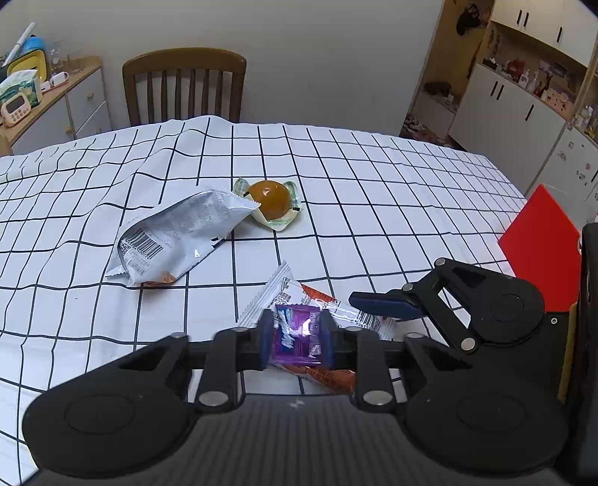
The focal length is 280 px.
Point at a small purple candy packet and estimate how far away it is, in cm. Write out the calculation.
Pixel: (295, 345)
Edge pixels: (296, 304), (296, 365)
Apparent size = 365 − 304 = 61 px
Actual size ≈ 2.9 cm
Depth = focal length × actual size ÷ apparent size = 280 × 2.9 ÷ 61 = 13.3 cm
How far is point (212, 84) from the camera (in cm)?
80.5
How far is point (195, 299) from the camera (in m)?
0.200
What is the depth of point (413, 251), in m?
0.271
